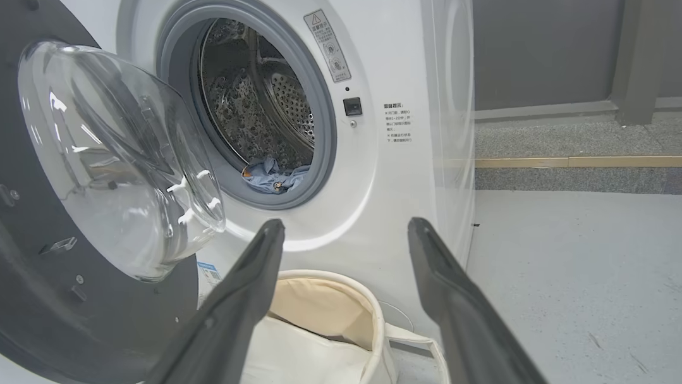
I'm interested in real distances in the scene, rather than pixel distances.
Between the spot at pixel <493, 281> and the spot at pixel <536, 107>, what's the distance?
Answer: approximately 0.750m
what is distance between the spot at pixel <599, 346> and the spot at pixel <304, 238>
Answer: approximately 0.561m
Between the spot at pixel <435, 107> and the spot at pixel <536, 107>, which is at greater depth?
Answer: the spot at pixel <536, 107>
Report the depth difference of the spot at pixel <493, 281> with respect to the spot at pixel <107, 164>.
Answer: approximately 0.403m
What depth does the camera see the spot at pixel <304, 238> at?
Answer: approximately 0.569m
